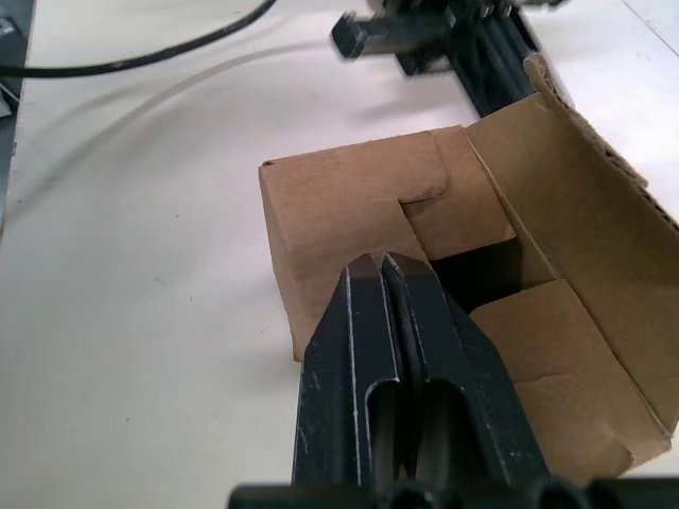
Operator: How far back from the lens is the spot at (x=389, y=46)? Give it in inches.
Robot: 5.8
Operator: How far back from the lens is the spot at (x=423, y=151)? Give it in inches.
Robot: 4.9
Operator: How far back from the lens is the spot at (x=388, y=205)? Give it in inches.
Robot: 4.5
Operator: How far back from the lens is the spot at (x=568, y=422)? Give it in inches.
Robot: 3.4
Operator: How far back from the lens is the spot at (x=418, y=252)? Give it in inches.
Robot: 4.3
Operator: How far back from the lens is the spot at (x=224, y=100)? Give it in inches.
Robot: 8.1
